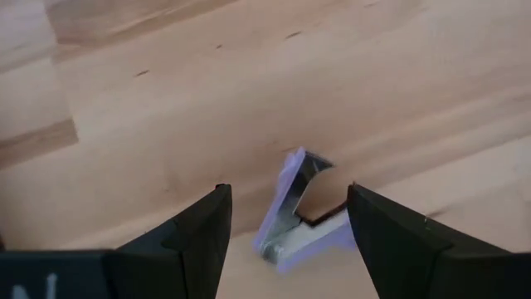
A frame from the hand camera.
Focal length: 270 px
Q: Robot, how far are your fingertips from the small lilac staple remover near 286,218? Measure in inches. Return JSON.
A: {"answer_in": 0.9}
